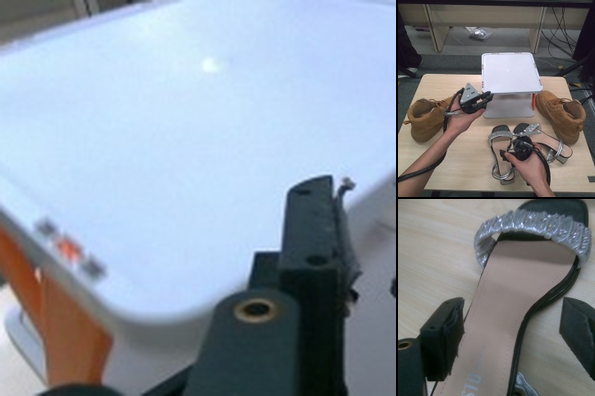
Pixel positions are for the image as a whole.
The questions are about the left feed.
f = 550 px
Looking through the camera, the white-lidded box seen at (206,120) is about 21.1 centimeters away.
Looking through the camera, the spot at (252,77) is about 23.9 centimeters away.
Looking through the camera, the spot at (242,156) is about 18.4 centimeters away.
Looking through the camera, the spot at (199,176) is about 17.7 centimeters away.
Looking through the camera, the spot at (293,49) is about 26.0 centimeters away.
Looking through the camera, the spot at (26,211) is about 17.7 centimeters away.
